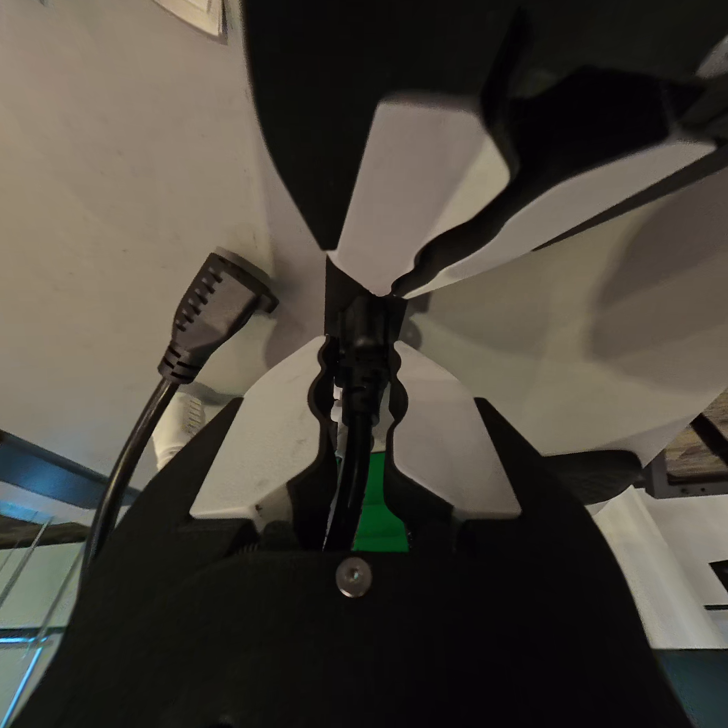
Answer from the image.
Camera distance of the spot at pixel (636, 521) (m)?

1.94 m

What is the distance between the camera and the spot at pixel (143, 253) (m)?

0.15 m

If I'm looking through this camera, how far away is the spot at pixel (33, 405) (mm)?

234 mm

